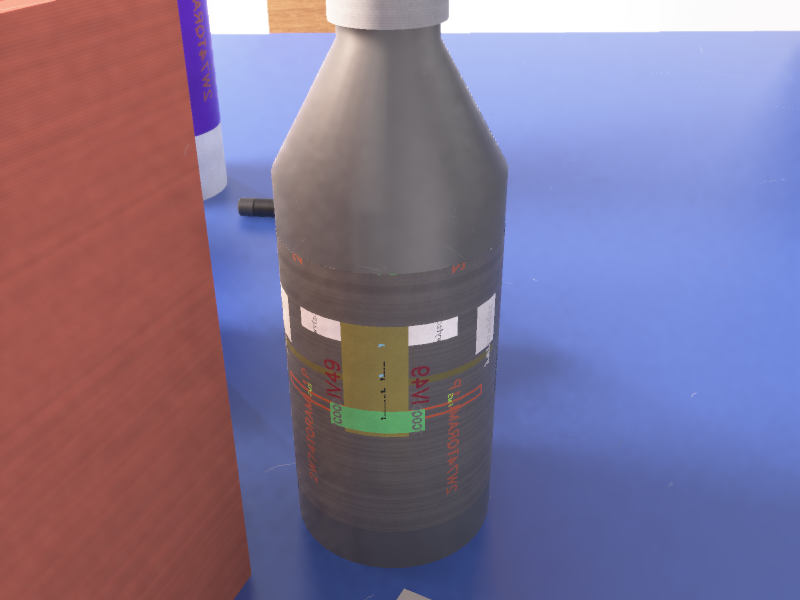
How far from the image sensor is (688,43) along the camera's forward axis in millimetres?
875

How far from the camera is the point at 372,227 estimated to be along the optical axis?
20.0 centimetres

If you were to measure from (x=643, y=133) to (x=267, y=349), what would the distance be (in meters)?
0.375

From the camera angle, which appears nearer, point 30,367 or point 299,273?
point 30,367

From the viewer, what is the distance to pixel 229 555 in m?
0.237

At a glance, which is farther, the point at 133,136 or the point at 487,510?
the point at 487,510

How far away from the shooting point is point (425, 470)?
0.237 metres

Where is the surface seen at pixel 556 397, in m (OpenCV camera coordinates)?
(0.061, 0.038, 0.330)

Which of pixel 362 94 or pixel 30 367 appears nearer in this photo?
pixel 30 367

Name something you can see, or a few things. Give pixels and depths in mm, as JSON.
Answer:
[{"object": "bottle", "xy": [391, 289], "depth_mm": 207}]

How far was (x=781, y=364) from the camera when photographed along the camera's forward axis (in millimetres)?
349

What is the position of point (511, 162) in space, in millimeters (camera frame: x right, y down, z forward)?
(75, -92, 564)

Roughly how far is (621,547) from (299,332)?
12.2cm

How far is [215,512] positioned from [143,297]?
74 mm

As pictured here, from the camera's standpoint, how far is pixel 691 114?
2.155 feet

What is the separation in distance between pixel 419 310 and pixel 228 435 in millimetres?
62

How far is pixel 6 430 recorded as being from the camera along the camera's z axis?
149mm

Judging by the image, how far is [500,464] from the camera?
0.295m
